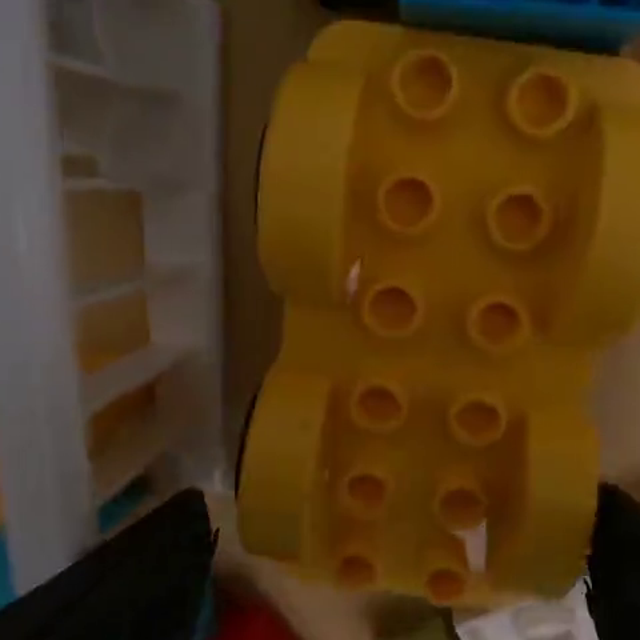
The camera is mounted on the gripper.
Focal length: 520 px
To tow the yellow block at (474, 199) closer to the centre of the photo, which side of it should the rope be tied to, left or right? left
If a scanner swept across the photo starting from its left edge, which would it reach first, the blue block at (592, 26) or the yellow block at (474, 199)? the yellow block
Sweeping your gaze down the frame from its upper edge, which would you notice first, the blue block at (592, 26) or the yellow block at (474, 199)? the blue block
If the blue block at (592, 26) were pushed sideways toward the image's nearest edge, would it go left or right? right
